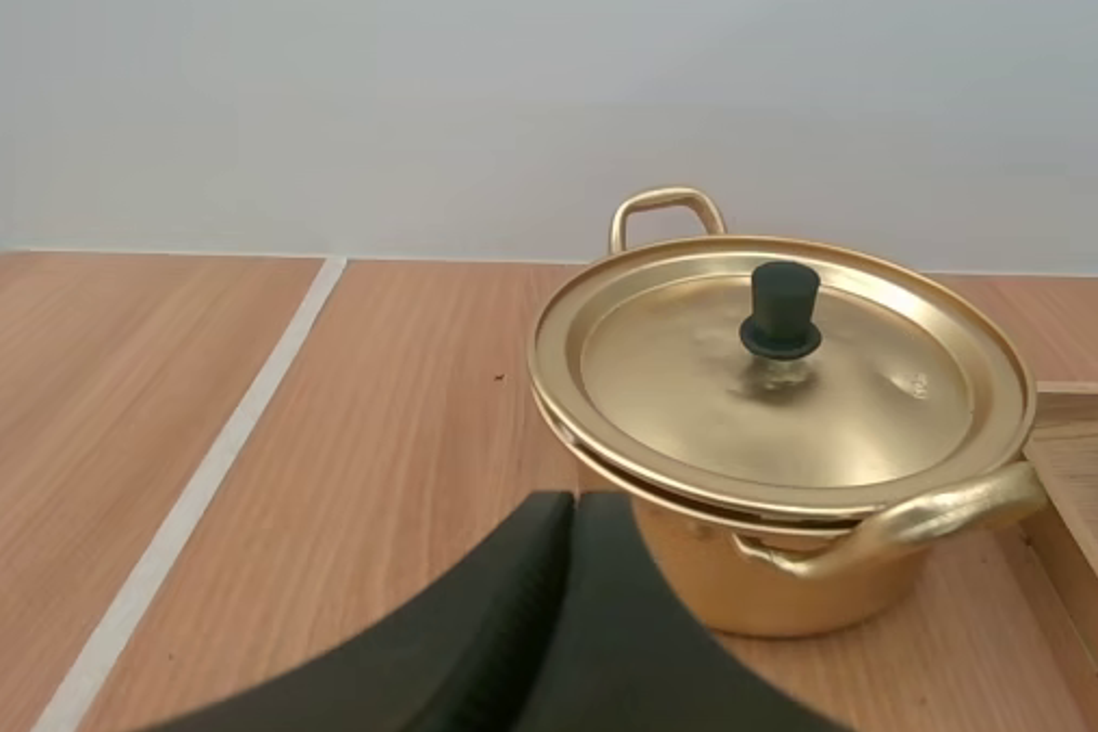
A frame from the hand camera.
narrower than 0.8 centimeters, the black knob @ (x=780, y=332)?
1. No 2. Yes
1.
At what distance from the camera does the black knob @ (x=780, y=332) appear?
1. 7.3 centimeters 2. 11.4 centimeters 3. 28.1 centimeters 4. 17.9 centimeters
3.
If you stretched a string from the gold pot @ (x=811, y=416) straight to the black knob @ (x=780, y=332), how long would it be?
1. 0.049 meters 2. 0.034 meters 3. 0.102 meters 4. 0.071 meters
2.
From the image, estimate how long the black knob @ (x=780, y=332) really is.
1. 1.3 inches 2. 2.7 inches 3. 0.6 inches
1.
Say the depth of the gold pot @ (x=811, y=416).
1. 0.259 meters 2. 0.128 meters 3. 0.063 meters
1.
